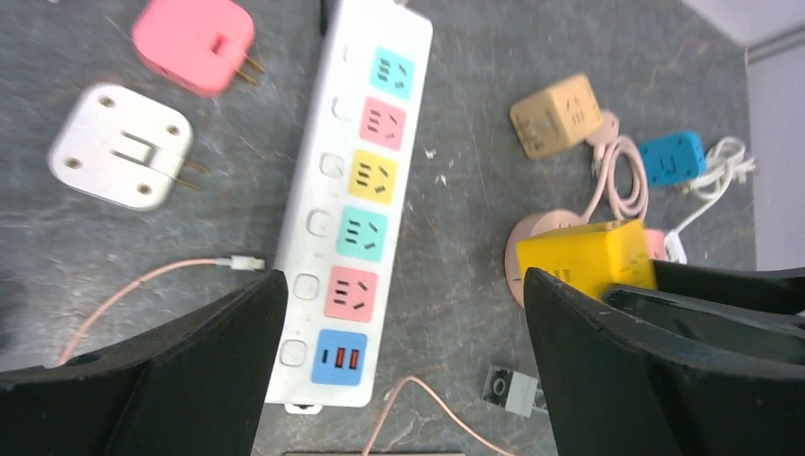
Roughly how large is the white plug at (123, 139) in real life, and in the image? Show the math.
Physical span ≈ 6.5 cm
Endpoints: (98, 197), (144, 96)
Span in pixels = √((144 − 98)² + (197 − 96)²) = 111 px
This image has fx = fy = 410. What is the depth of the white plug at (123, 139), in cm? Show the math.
Depth = focal length × physical span ÷ span in pixels = 410 × 6.5 ÷ 111 = 24.0 cm
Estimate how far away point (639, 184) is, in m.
0.480
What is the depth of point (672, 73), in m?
0.565
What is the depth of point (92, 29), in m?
0.246
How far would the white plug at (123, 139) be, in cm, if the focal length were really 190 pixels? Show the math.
Depth = focal length × physical span ÷ span in pixels = 190 × 6.5 ÷ 111 = 11.1 cm
